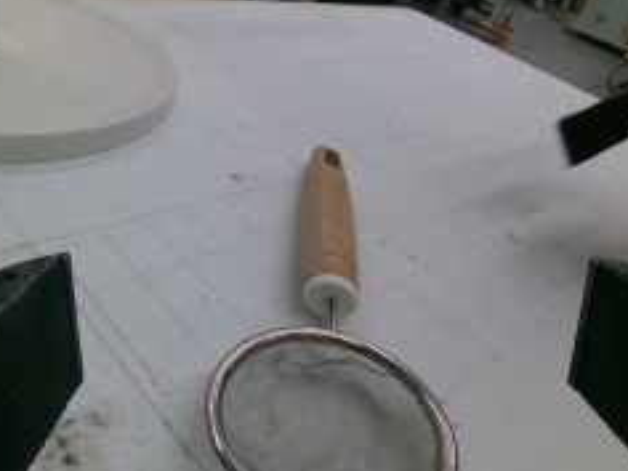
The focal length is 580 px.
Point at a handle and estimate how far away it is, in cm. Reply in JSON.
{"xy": [331, 222], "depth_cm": 23.1}
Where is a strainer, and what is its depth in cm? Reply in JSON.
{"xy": [331, 437], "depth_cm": 17.2}
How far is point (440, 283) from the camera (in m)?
0.25
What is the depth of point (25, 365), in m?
0.08
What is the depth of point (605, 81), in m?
3.47
